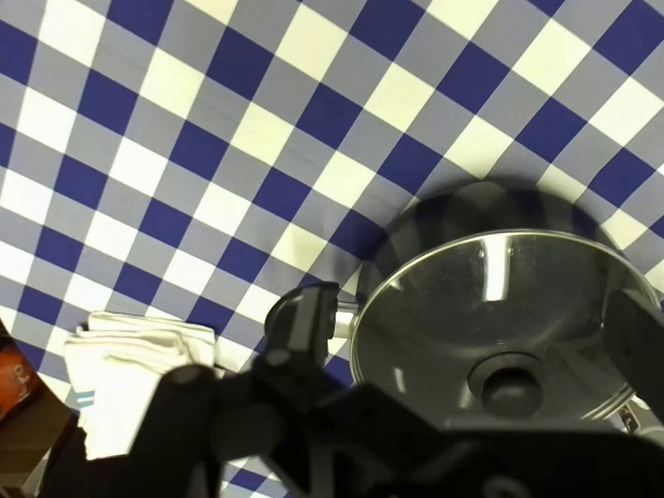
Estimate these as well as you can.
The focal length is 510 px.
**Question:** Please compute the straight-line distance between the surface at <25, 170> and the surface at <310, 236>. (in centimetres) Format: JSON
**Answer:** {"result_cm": 26.5}

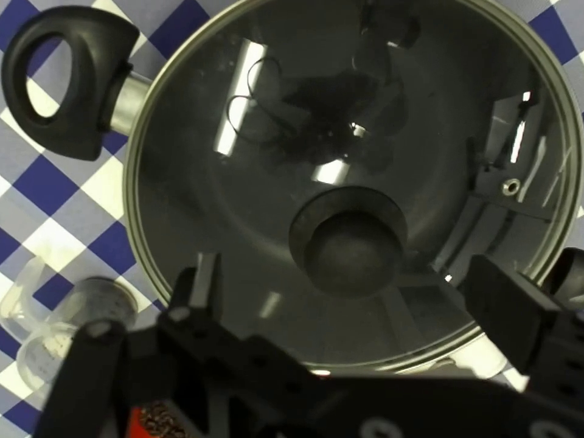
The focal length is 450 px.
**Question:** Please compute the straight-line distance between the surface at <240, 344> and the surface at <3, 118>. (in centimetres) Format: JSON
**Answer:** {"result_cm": 34.5}

